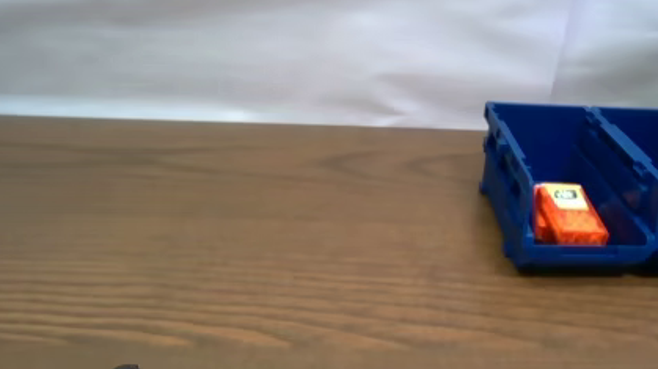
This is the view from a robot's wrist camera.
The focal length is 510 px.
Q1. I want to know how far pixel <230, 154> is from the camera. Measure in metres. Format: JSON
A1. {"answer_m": 0.554}

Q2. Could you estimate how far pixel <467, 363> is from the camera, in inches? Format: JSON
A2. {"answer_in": 11.8}

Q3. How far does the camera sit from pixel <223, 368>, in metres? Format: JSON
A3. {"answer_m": 0.304}

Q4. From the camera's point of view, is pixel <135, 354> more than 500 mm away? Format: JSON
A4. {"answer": false}

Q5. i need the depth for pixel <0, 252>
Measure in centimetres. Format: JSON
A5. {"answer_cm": 41.1}

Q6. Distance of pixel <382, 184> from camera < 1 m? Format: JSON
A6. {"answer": true}

